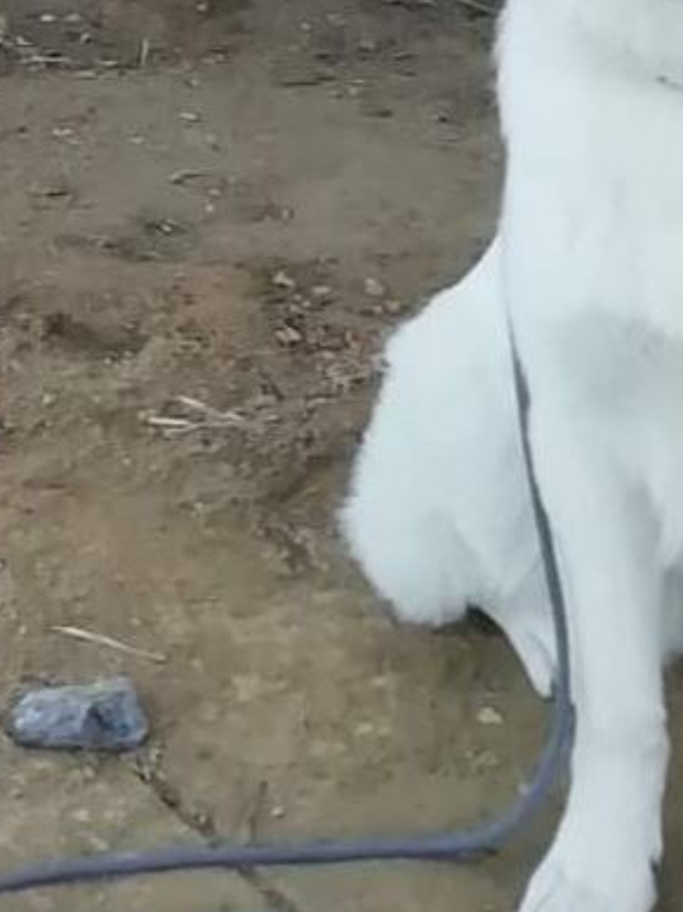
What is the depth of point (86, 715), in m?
3.062
